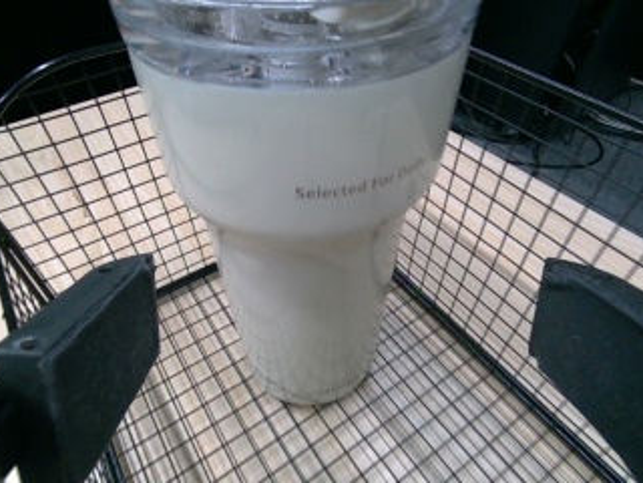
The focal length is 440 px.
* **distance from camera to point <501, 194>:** 37.2 centimetres
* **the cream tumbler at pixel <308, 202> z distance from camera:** 11.8 centimetres
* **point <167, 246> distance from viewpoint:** 32.9 centimetres
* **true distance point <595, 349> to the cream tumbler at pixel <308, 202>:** 7.1 centimetres
